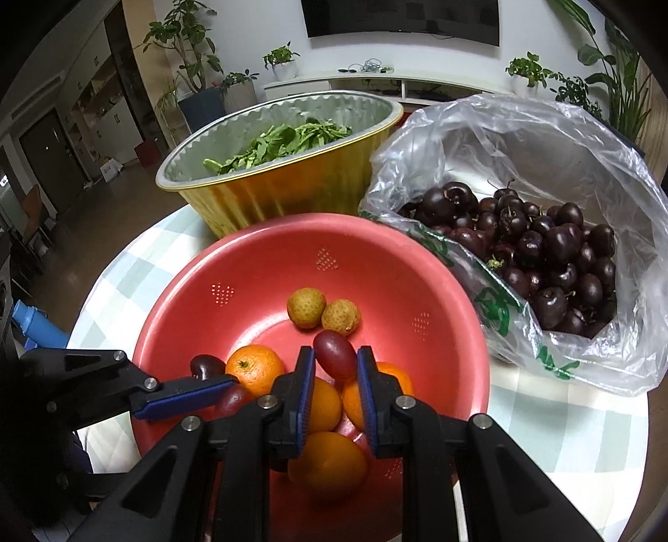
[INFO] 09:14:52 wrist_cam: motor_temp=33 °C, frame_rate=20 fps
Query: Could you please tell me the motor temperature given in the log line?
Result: The motor temperature in the log is 33 °C.
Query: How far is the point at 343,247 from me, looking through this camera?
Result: Its depth is about 0.17 metres.
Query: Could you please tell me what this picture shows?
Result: A black gripper with blue-lined fingers is holding a dark red oval fruit over a red bowl of fruit on a table with a checked cloth.
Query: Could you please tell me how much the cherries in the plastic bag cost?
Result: I'm sorry, but the price of the cherries can't be told from the photo.
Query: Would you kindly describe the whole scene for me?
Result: A table with a pale checked cloth holds a red bowl with orange citrus fruits and other small fruits, a golden-coloured bowl of green leaves, and a clear plastic bag of dark cherries. A black gripper reaches in from the bottom of the view. Behind the table is a room with potted plants, a long white cabinet and a dark screen on the wall.
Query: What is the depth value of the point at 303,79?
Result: I'd say 1.32 metres.
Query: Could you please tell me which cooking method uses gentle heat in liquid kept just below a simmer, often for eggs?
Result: Poaching.
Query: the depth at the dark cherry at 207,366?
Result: About 0.14 metres.
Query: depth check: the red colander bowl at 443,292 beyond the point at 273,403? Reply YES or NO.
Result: YES
